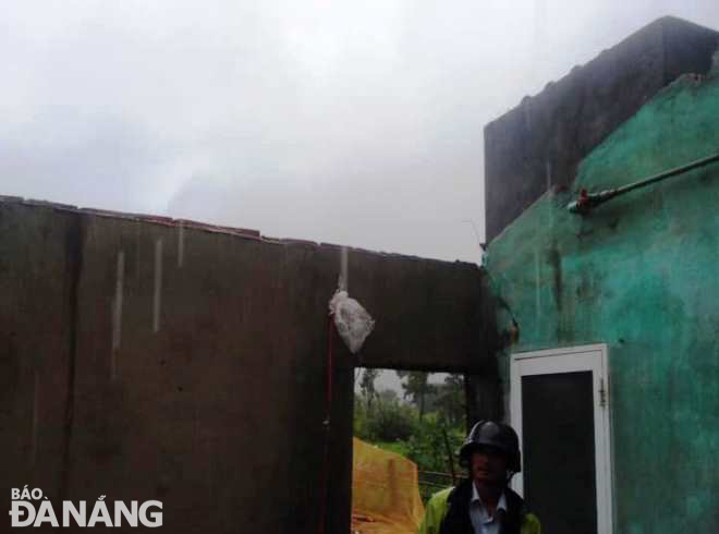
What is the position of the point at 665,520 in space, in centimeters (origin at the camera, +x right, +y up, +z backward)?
(158, -131, -386)

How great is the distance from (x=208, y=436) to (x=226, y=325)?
0.68m

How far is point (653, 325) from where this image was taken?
13.3 feet

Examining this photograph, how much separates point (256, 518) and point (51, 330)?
66.4 inches

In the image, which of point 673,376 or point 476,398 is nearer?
point 673,376

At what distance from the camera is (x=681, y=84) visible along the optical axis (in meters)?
4.08

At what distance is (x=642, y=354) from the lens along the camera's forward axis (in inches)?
161

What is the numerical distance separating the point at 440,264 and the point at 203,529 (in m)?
2.47

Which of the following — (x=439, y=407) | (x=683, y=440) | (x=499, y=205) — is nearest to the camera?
(x=683, y=440)

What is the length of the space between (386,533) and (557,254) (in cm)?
459

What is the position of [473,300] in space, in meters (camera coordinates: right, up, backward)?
(0.86, -0.25, -5.64)

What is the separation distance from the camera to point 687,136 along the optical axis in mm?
3965

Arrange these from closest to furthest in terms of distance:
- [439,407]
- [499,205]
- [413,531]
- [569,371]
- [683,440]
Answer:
[683,440] → [569,371] → [499,205] → [413,531] → [439,407]

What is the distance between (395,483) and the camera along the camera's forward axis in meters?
9.28

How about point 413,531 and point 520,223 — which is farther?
point 413,531

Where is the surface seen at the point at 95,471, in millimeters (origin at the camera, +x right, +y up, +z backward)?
(-1483, -1147, -4191)

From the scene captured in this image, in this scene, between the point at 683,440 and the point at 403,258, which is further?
the point at 403,258

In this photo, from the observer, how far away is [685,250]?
390 cm

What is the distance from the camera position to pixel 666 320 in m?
3.96

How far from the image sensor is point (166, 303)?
14.8ft

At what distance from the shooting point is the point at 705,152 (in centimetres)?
385

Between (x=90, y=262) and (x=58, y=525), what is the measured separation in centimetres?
146

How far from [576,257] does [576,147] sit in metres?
0.71
